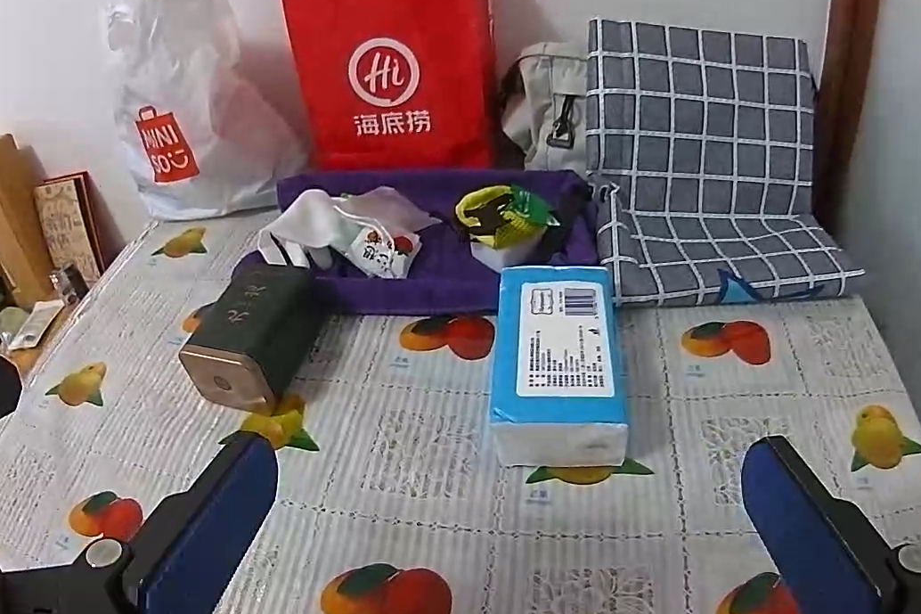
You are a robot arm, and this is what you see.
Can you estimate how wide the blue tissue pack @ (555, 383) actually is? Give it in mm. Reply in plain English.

The real-world width of the blue tissue pack @ (555, 383) is close to 88 mm.

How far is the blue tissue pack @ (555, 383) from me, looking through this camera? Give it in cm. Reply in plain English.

The depth of the blue tissue pack @ (555, 383) is 35.6 cm.

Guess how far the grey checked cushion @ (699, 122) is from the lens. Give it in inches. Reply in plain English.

The grey checked cushion @ (699, 122) sits 21.6 in from the camera.

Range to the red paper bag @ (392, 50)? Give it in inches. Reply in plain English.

The red paper bag @ (392, 50) appears at a camera distance of 22.5 in.

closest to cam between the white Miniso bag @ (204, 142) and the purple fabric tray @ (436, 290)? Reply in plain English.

Weighing the white Miniso bag @ (204, 142) against the purple fabric tray @ (436, 290) for camera distance, the nearer is the purple fabric tray.

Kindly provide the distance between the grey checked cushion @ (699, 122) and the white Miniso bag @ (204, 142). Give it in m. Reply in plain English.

The vector from the grey checked cushion @ (699, 122) to the white Miniso bag @ (204, 142) has a length of 0.559 m.

